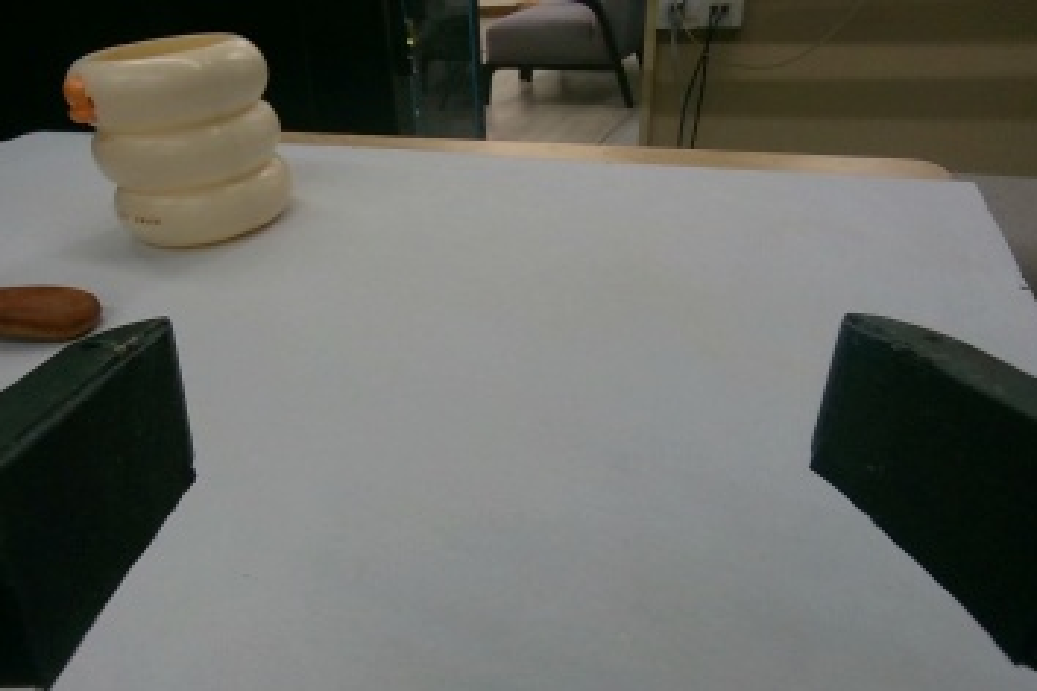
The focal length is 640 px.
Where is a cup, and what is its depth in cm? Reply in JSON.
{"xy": [165, 95], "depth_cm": 31.3}
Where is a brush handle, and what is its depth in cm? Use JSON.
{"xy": [36, 311], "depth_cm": 27.9}
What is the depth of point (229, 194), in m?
0.352
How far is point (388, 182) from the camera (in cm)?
43.1
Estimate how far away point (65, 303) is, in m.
0.283
